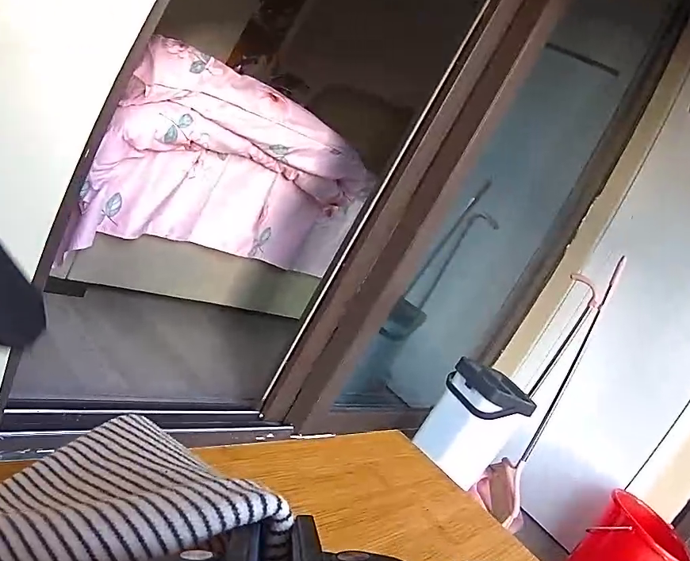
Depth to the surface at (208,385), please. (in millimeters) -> I'd estimate 1476mm.
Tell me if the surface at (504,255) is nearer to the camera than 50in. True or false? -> false
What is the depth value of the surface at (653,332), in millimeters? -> It's 1754mm away.
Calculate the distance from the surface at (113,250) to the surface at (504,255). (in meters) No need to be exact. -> The distance is about 1.24m.
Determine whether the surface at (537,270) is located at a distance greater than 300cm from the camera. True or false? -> false
